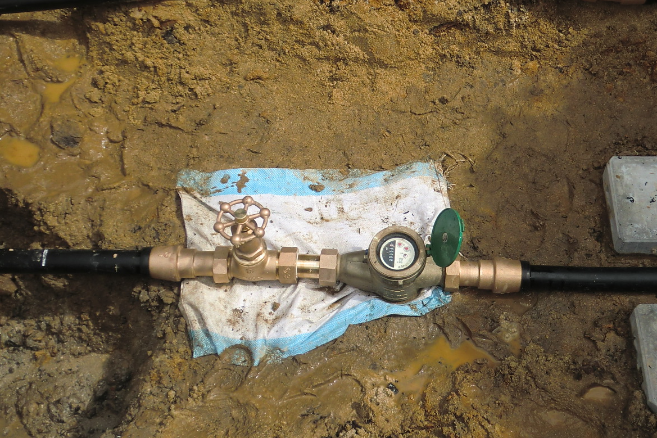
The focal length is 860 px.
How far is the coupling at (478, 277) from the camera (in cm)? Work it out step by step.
Endpoints: (444, 273), (522, 276)
Actual size ≈ 15.1 cm
Apparent size = sqrt((522 - 444)^2 + (276 - 273)^2) = 78 px
Depth = focal length * actual size / apparent size = 860 * 15.1 / 78 = 166.5 cm
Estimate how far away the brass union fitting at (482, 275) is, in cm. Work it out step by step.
Endpoints: (444, 275), (521, 275)
Actual size ≈ 15.1 cm
Apparent size = 521 - 444 = 77 px
Depth = focal length * actual size / apparent size = 860 * 15.1 / 77 = 168.6 cm
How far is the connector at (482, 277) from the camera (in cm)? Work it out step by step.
Endpoints: (444, 271), (522, 276)
Actual size ≈ 15.2 cm
Apparent size = sqrt((522 - 444)^2 + (276 - 271)^2) = 78 px
Depth = focal length * actual size / apparent size = 860 * 15.2 / 78 = 167.6 cm
